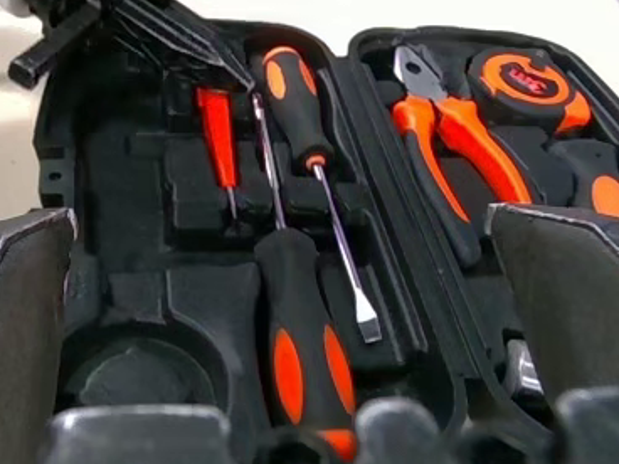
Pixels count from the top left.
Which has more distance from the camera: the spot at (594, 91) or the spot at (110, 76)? the spot at (594, 91)
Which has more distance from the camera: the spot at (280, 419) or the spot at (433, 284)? the spot at (433, 284)
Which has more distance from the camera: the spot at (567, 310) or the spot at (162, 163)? the spot at (162, 163)
